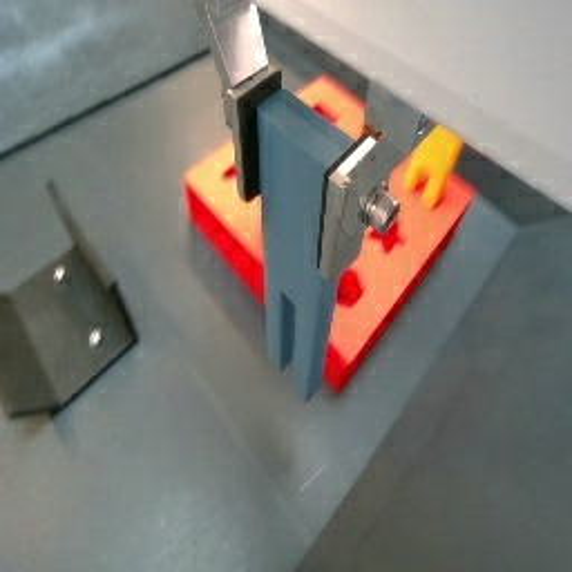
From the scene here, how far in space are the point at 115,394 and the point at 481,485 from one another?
0.978ft

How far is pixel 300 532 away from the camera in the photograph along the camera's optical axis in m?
0.277

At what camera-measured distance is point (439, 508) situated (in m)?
0.233

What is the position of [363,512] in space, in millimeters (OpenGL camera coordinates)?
(64, -130, -264)

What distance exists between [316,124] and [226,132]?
0.395 m

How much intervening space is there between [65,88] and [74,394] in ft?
1.107

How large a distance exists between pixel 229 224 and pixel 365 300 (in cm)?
14.3

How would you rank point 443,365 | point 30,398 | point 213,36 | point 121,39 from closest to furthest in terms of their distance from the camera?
point 213,36 → point 30,398 → point 443,365 → point 121,39

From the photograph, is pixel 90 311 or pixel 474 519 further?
pixel 90 311

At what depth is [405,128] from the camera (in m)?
0.094

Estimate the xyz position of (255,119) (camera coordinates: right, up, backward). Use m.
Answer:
(-0.009, 0.047, -0.132)

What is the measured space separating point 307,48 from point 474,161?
0.310 m

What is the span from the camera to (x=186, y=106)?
511mm

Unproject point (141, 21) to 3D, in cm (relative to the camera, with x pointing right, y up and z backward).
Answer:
(-20.6, 29.8, -51.8)

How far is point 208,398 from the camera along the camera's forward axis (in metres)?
0.320

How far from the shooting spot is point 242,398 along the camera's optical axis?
1.058ft

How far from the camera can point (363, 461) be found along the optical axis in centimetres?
30.4

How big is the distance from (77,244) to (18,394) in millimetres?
117

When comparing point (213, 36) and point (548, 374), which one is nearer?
point (213, 36)

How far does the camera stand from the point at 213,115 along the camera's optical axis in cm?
50.5

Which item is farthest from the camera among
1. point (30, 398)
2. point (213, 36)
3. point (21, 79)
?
point (21, 79)

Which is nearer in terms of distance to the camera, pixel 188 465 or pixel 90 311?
pixel 188 465

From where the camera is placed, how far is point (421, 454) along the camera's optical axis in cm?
27.3
